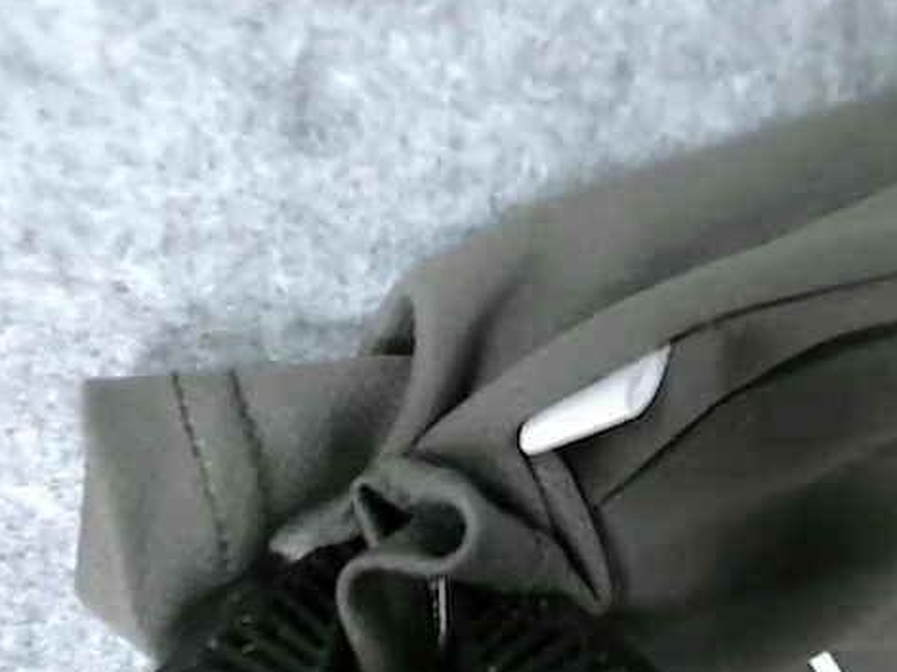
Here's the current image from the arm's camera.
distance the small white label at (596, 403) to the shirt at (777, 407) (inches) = 1
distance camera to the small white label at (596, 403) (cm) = 12
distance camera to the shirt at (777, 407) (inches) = 5
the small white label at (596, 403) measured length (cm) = 2
